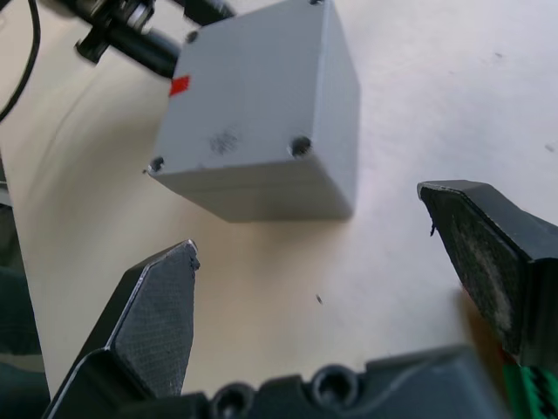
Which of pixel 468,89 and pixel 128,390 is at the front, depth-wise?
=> pixel 128,390
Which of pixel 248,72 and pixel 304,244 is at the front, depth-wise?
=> pixel 248,72
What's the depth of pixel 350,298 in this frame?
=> 14.4 centimeters
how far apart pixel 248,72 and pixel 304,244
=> 8.0 centimeters
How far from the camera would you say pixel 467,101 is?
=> 15.7 centimeters
